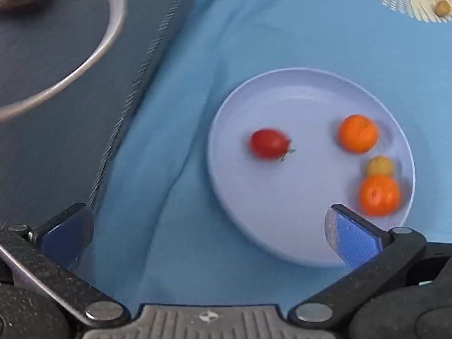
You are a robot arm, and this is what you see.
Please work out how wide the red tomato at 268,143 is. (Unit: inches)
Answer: 1.4 in
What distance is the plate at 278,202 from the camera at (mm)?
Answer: 289 mm
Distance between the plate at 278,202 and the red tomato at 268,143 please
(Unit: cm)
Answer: 5.0 cm
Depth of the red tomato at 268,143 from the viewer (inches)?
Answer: 11.6 in
